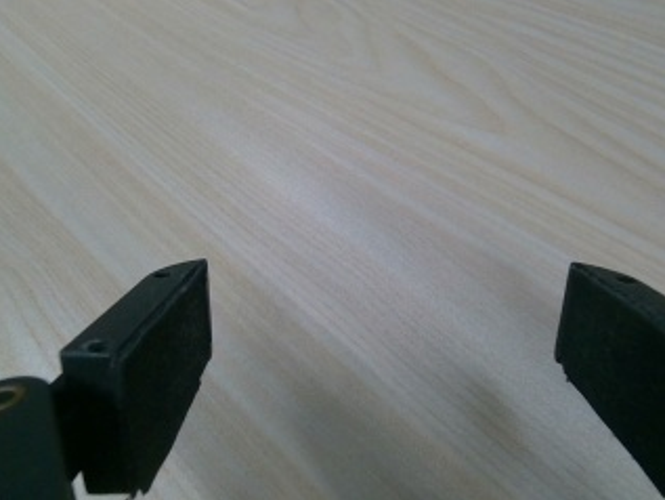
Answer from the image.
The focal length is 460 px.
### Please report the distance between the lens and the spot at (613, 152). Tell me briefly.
Maybe 159 mm.

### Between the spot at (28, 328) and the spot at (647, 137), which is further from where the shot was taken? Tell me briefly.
The spot at (647, 137), by depth.

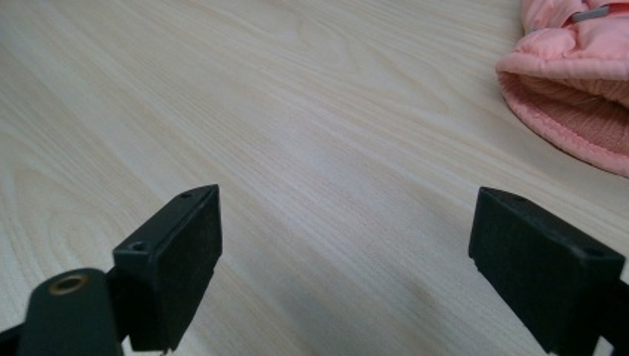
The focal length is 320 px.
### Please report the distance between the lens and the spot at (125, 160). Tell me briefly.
Maybe 162 mm.

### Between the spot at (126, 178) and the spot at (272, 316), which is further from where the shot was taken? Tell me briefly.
The spot at (126, 178), by depth.

